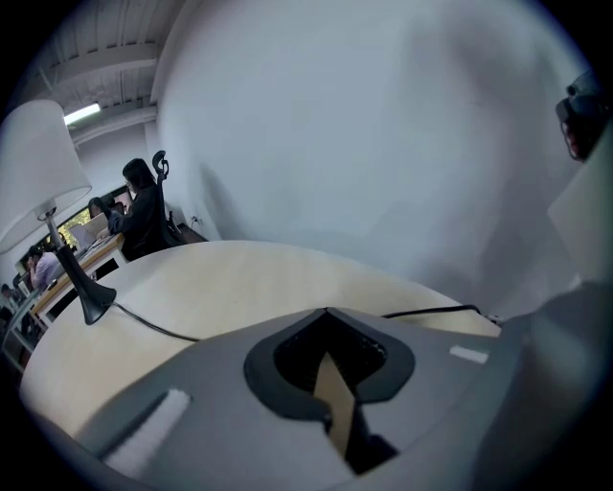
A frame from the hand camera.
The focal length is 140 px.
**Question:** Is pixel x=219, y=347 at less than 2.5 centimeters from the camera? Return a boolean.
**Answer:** false

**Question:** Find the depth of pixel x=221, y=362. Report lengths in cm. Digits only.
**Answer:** 4.7

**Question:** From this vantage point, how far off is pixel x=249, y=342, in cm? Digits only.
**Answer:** 6.4

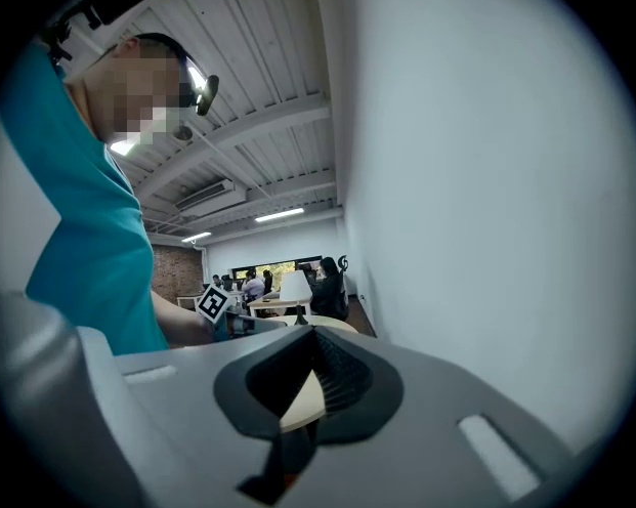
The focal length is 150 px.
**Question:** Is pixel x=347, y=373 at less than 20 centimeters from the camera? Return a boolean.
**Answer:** true

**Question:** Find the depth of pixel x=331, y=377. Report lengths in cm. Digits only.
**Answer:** 8.7

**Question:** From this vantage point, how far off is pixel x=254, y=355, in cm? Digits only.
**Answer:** 6.5

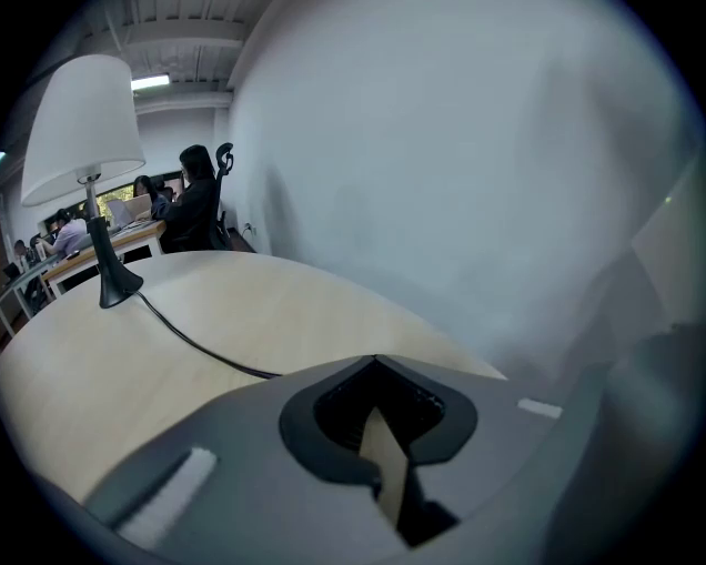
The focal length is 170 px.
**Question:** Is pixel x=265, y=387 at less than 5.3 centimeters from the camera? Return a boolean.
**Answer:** false

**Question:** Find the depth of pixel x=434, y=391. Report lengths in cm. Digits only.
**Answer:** 6.4

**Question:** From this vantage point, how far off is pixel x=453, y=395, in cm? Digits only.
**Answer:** 5.9

